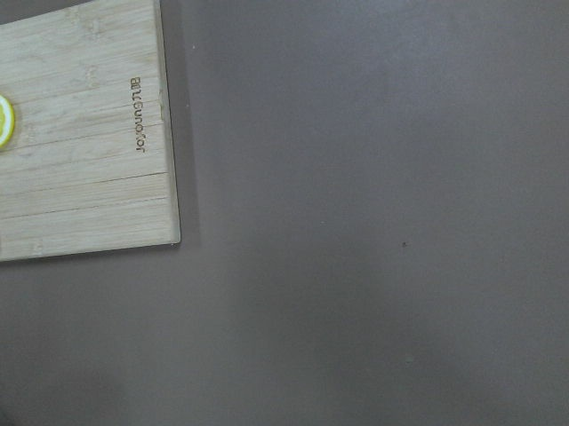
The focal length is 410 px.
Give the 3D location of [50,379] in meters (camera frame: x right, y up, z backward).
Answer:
(-0.238, -0.170, -0.414)

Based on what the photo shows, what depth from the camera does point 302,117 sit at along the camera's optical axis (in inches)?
14.24

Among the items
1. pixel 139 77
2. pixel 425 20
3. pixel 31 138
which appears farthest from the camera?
pixel 31 138

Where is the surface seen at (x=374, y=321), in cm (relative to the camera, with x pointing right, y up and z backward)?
(7.5, -9.3, -34.5)

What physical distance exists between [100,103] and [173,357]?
249mm

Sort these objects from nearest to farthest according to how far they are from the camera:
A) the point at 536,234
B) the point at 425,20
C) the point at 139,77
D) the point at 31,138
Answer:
1. the point at 536,234
2. the point at 425,20
3. the point at 139,77
4. the point at 31,138

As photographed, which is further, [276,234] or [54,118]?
[54,118]

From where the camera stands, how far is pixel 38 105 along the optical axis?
40.4 cm

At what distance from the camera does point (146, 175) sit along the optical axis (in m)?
0.377

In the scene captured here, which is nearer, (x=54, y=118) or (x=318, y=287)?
(x=318, y=287)

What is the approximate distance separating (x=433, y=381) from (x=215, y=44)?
1.147 feet

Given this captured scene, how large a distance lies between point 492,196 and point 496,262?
0.052 meters

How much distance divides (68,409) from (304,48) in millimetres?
416

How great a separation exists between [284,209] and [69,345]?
258 millimetres

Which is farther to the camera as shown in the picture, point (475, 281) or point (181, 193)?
point (181, 193)

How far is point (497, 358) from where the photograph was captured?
324 millimetres

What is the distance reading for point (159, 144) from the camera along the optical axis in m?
0.374

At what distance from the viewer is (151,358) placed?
390 millimetres

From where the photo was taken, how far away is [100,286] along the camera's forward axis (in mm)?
403

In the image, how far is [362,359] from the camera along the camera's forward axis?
0.347 meters

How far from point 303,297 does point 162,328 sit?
140 millimetres

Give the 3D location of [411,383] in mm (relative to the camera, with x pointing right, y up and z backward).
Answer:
(103, -142, -338)

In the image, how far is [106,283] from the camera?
402 millimetres
